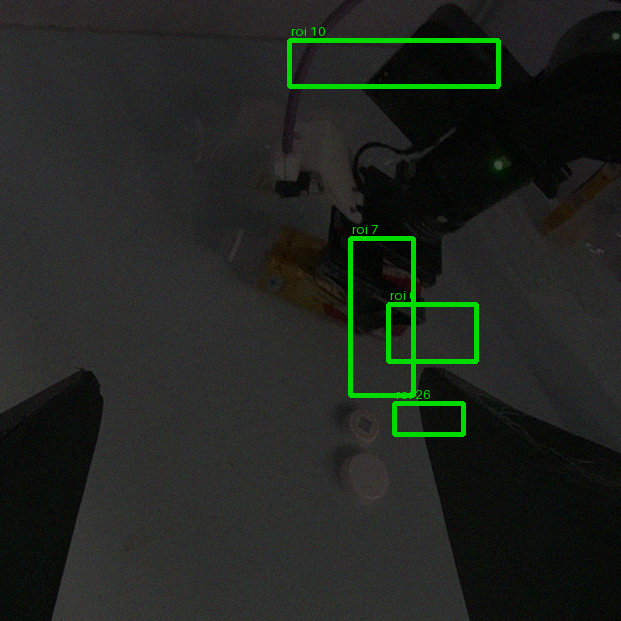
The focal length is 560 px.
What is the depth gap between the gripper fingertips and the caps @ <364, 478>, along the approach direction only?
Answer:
approx. 9.9 cm
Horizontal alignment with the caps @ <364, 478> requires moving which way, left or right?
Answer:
right
